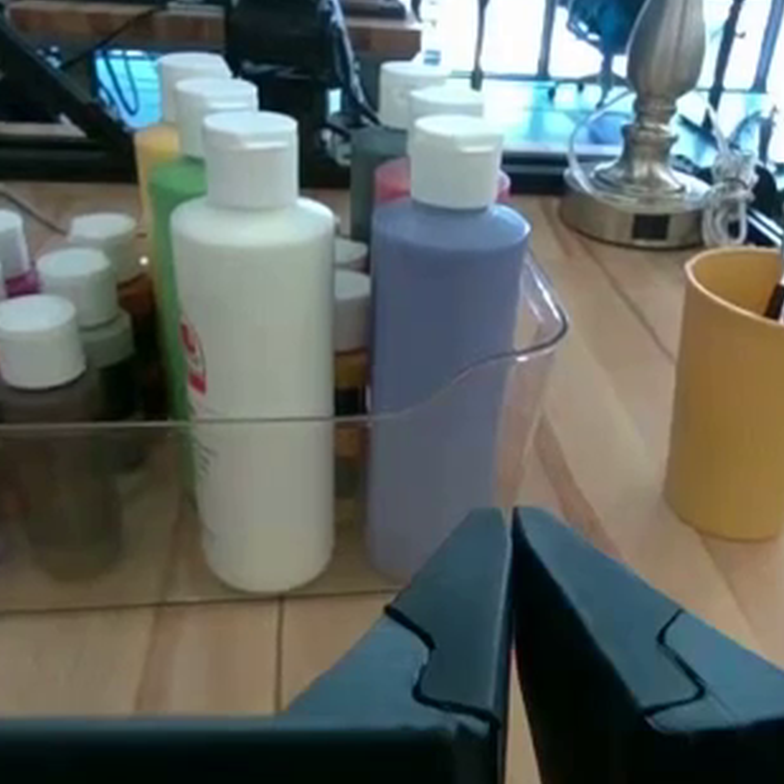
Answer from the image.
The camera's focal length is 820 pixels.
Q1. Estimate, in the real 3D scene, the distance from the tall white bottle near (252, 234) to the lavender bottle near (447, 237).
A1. ~0.056 meters

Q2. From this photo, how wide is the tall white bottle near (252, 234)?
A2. ~0.044 meters

